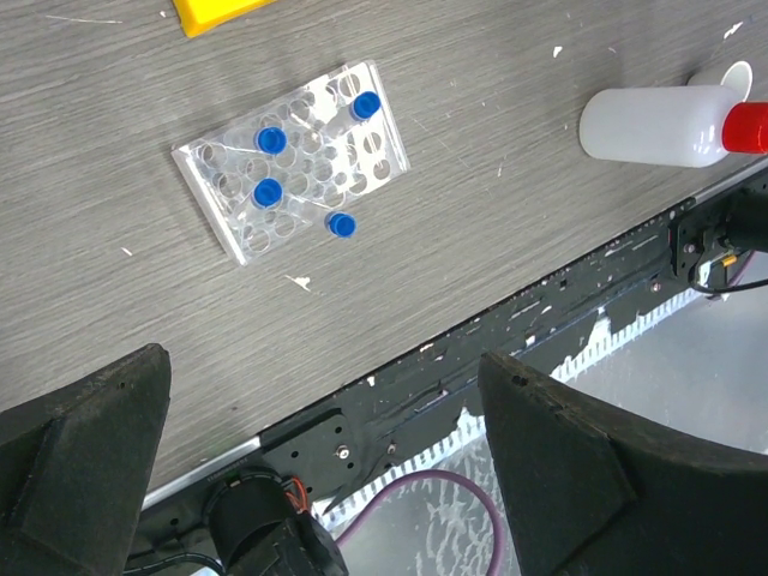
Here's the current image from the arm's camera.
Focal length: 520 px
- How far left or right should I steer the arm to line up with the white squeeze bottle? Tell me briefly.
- Should be 25.7 cm right.
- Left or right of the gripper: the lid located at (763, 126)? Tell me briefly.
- Right for the lid located at (763, 126).
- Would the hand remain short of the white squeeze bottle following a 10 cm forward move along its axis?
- Yep.
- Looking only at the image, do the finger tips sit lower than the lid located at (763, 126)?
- Yep.
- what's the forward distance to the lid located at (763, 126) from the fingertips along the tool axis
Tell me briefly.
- Around 22.0 cm to go.
